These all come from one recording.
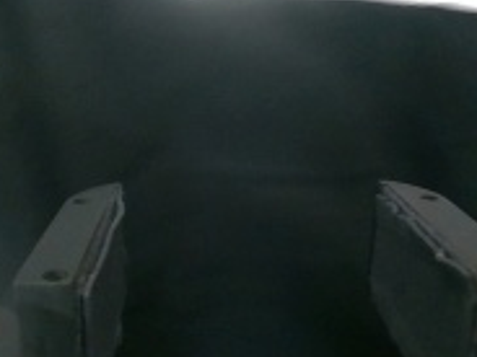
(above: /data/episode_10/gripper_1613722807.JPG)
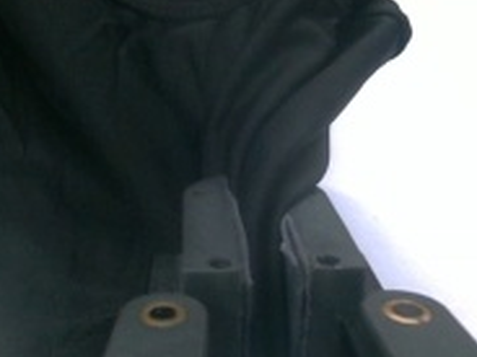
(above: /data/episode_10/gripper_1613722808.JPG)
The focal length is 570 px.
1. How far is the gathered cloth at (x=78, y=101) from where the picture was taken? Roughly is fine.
15 cm.
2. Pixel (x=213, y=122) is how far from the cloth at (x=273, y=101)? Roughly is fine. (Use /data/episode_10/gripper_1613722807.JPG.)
2 cm.
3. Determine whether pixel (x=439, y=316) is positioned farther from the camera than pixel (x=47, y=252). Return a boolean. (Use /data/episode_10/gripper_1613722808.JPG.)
False
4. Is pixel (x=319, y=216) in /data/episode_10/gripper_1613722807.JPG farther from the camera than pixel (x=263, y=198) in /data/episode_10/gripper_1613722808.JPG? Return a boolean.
True
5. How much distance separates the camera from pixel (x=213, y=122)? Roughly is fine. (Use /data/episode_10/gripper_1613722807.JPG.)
16 cm.
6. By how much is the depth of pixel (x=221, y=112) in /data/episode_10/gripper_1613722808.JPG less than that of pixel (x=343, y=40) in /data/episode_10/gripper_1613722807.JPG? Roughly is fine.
5 cm.
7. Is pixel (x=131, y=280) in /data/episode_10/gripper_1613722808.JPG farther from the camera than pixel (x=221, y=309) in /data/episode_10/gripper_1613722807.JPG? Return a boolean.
True
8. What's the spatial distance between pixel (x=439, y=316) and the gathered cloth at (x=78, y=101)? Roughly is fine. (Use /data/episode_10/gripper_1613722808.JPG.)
11 cm.
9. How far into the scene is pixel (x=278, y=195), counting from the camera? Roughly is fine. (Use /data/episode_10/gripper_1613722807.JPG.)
14 cm.
